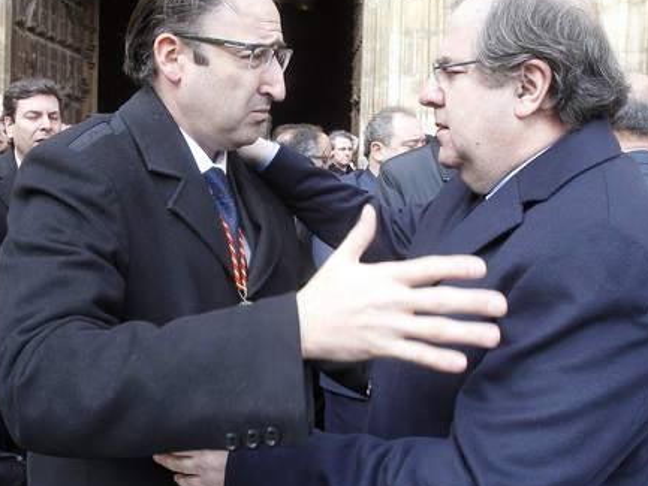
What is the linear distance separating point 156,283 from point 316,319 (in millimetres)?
490

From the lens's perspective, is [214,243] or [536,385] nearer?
[536,385]

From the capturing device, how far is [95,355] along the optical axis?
1.04 metres

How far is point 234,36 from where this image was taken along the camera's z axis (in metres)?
1.52

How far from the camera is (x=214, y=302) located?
4.80 ft

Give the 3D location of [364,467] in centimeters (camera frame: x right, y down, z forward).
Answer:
(5, 31, 120)

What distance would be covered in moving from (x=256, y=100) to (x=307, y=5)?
56.6 feet

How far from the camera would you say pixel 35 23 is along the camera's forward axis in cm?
1045

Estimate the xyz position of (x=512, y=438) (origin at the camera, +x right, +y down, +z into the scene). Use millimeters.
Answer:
(238, 248, 1121)

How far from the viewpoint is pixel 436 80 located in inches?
56.6

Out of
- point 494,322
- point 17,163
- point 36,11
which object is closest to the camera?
point 494,322

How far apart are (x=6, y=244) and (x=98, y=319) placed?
22 centimetres

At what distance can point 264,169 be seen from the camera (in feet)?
6.10

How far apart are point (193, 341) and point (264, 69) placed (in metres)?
0.69

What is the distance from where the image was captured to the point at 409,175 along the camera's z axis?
4.33m

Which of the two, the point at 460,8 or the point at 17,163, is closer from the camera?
the point at 460,8

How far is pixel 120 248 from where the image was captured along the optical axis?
131 cm

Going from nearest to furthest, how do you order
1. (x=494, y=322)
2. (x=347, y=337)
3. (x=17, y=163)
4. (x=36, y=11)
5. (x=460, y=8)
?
(x=347, y=337), (x=494, y=322), (x=460, y=8), (x=17, y=163), (x=36, y=11)

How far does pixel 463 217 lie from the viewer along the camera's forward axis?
1504 mm

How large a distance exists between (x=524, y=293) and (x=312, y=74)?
1781 centimetres

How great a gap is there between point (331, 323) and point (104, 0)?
1558 cm

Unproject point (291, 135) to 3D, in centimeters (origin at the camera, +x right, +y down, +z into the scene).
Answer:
(-21, -69, 558)
